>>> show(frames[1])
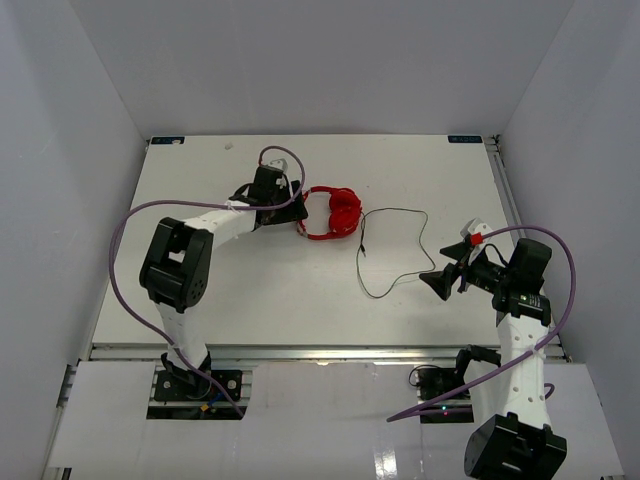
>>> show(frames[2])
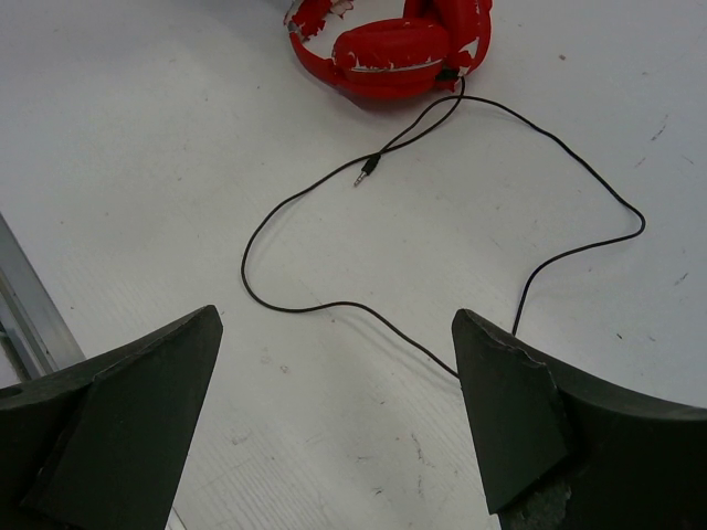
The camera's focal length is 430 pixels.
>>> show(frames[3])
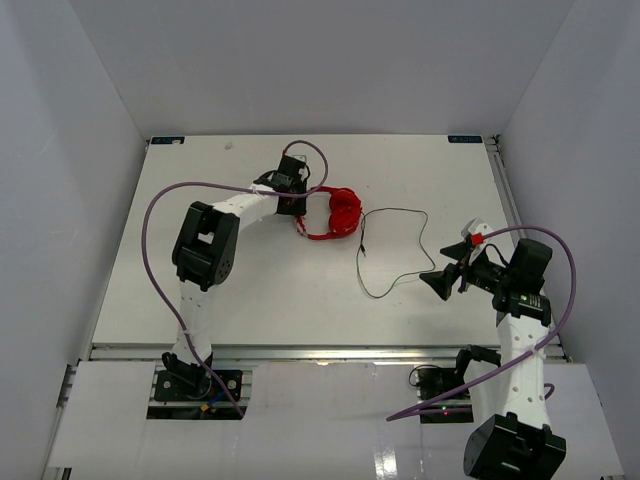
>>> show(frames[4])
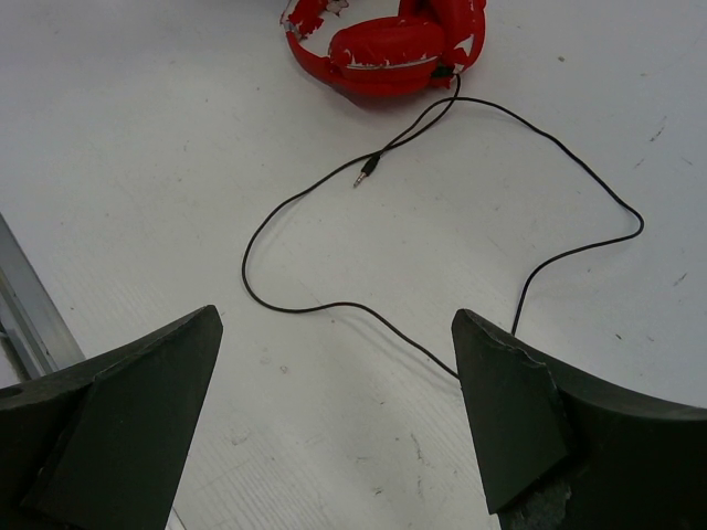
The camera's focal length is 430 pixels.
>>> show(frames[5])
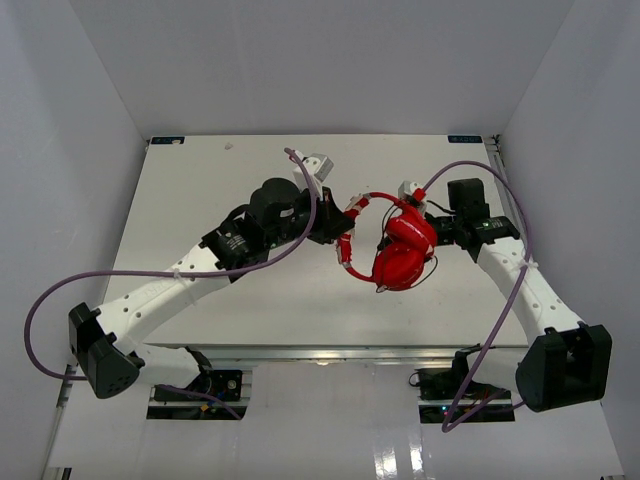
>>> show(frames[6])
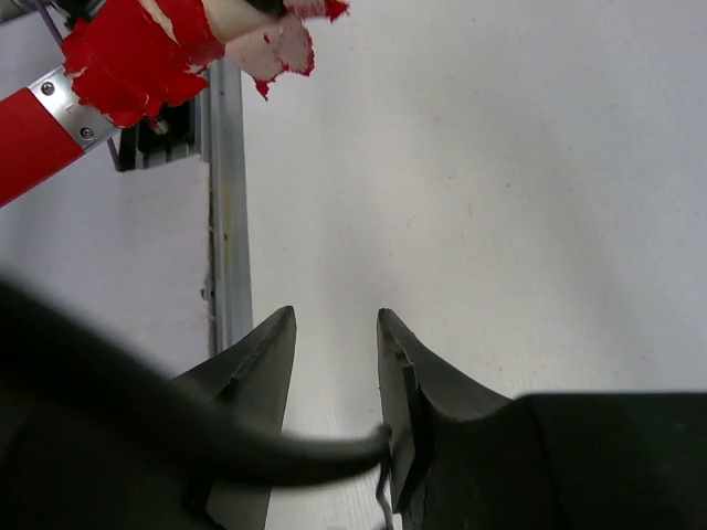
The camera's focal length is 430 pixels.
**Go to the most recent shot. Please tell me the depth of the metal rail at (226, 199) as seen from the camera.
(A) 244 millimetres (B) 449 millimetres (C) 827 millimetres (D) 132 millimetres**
(B)

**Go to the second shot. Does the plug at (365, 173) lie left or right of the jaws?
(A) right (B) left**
(A)

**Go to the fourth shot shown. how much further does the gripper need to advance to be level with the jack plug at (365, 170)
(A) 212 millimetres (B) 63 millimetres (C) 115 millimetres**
(A)

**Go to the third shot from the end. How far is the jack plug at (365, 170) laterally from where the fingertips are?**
14 millimetres right

